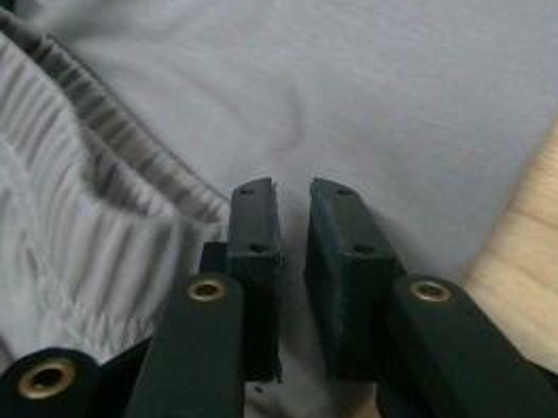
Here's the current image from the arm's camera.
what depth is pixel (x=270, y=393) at about 93 millimetres
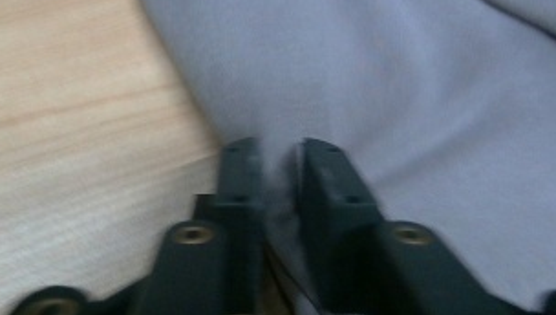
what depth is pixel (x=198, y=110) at about 115 millimetres
